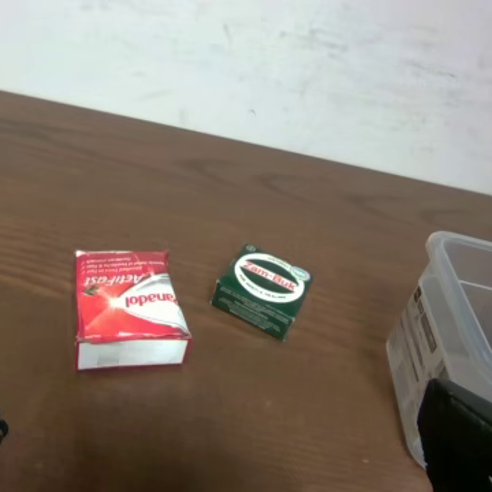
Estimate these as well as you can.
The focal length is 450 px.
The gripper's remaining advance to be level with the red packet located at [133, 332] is 146 mm.
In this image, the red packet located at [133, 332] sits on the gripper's left.
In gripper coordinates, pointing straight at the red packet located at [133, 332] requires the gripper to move down.
